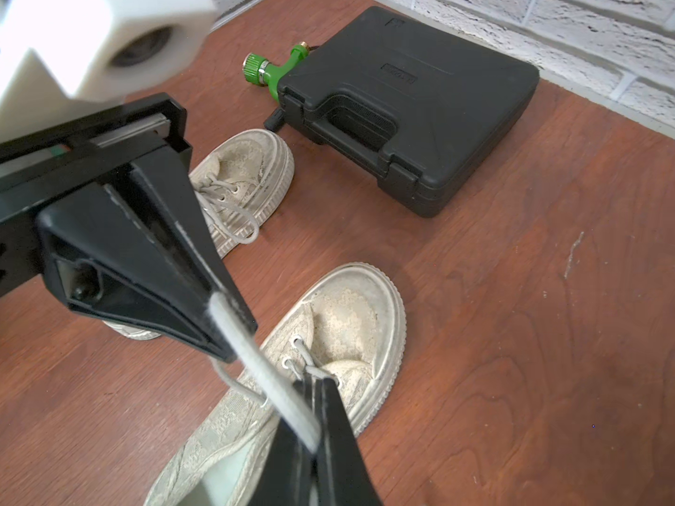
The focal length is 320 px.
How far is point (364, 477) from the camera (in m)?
0.062
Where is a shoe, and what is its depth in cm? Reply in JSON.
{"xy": [241, 179], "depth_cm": 33.0}
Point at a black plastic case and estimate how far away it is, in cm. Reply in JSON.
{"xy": [413, 99], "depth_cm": 32.8}
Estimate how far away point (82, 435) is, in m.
0.284
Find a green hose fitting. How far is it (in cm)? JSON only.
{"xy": [262, 73], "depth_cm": 45.4}
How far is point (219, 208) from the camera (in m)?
0.311
